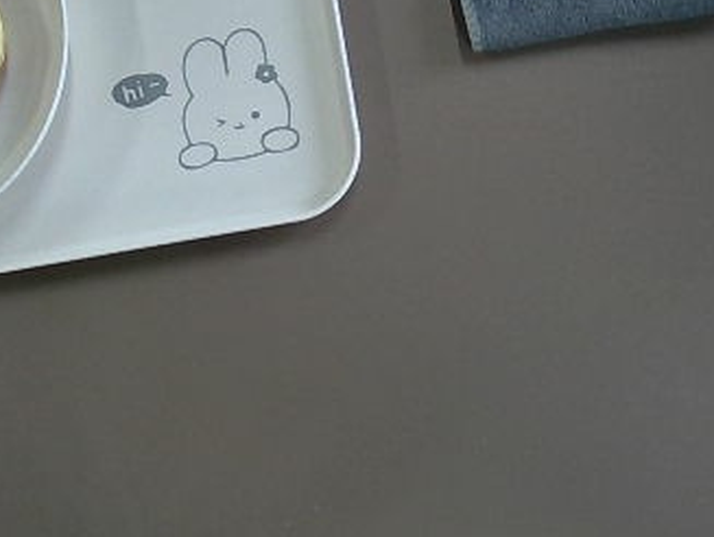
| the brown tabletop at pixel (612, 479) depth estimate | 46.2 centimetres |
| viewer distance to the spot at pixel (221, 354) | 48.1 centimetres |
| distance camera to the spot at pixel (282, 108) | 48.4 centimetres |
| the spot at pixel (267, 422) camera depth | 47.7 centimetres |
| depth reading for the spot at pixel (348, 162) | 47.6 centimetres |
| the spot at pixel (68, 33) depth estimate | 46.9 centimetres |
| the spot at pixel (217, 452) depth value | 47.9 centimetres |
